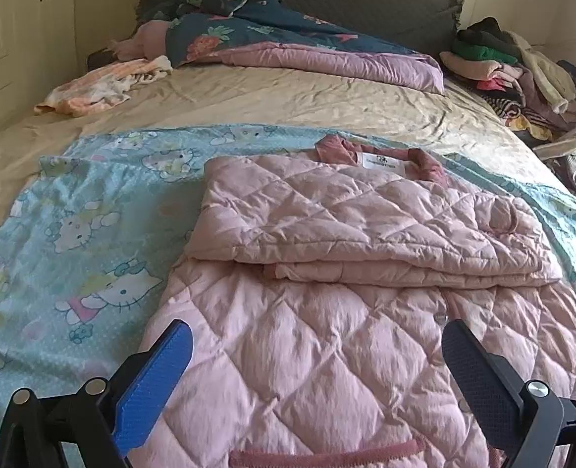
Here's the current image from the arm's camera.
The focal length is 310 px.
Question: Looking at this photo, would you say the spot at pixel (433, 72) is nearer to the camera than the spot at pixel (130, 15)? Reply YES or NO.
Answer: YES.

Question: Looking at this photo, would you say the spot at pixel (398, 286) is nearer to the camera than the spot at pixel (320, 10)? Reply YES or NO.
Answer: YES.

Question: Looking at this photo, would you say the spot at pixel (192, 119) is nearer to the camera than the spot at pixel (528, 56)? Reply YES or NO.
Answer: YES.

Question: How far away from the viewer does the spot at pixel (237, 54) sit?
Answer: About 41.6 in.

Question: Between the spot at pixel (192, 119) and the spot at pixel (433, 72), how far is it?
Answer: About 42.1 in.

